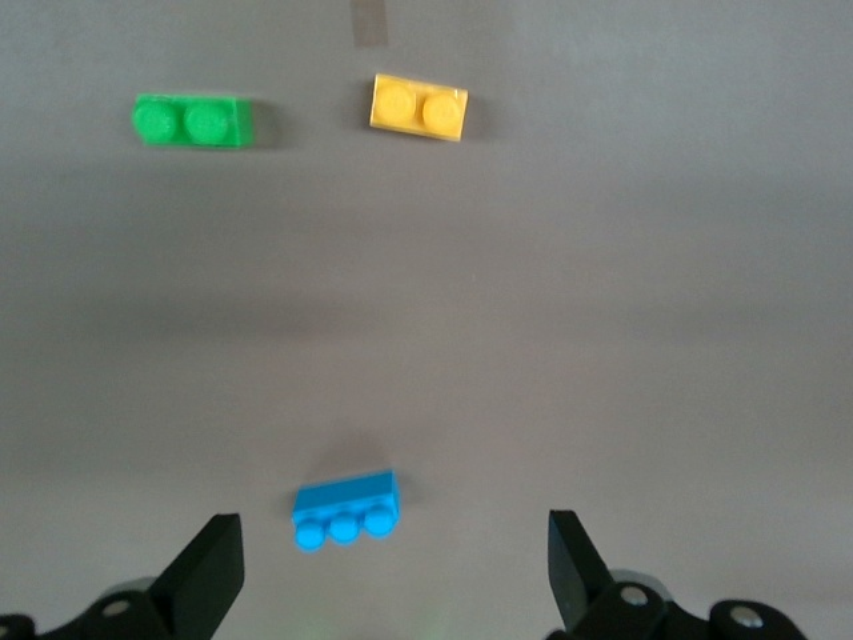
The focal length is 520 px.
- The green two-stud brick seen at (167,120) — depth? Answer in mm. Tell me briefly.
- The distance between the lens and the green two-stud brick seen at (167,120) is 323mm.
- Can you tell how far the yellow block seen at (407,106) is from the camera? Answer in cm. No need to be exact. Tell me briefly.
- Looking through the camera, the yellow block seen at (407,106) is about 33cm away.
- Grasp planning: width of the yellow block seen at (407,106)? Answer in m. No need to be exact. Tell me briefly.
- A grasp on the yellow block seen at (407,106) requires a jaw opening of about 0.03m.
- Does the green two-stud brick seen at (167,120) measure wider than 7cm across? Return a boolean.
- False
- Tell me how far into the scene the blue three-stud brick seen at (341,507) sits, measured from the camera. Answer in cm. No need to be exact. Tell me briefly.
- The estimated depth of the blue three-stud brick seen at (341,507) from the camera is 47cm.
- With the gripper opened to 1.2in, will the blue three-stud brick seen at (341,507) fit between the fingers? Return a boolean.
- False
